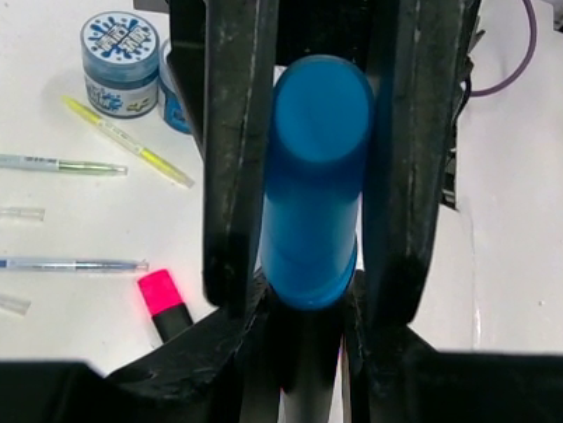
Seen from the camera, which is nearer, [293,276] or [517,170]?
[293,276]

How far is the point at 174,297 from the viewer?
1.426ft

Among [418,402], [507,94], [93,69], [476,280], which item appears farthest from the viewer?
[507,94]

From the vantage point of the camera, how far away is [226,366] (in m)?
0.078

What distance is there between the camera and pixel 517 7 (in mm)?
745

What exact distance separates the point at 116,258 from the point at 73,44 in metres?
0.233

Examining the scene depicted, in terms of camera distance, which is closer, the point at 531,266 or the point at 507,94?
the point at 531,266

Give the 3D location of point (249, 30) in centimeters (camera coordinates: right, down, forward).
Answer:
(-0.4, -2.4, 7.3)

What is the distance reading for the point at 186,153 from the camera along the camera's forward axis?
20.41 inches

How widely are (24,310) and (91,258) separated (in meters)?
0.060

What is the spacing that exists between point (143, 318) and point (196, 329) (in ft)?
1.173

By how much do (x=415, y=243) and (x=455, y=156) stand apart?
0.558 m

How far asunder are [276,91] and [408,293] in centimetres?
3.3

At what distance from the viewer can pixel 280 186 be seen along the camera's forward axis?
0.083 m

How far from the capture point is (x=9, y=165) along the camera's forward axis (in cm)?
47.4

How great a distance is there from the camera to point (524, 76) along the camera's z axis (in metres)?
0.683

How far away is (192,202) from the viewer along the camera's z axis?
1.620ft

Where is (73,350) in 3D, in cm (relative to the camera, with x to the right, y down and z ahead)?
(-15.1, 10.2, 41.5)

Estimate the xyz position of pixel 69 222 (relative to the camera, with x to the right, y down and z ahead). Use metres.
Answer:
(-0.171, 0.009, 0.462)

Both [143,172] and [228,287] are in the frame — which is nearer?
[228,287]

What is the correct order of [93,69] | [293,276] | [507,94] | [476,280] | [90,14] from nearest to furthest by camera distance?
1. [293,276]
2. [93,69]
3. [476,280]
4. [90,14]
5. [507,94]

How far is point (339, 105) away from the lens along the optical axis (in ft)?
0.257

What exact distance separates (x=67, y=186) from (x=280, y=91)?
43.8cm
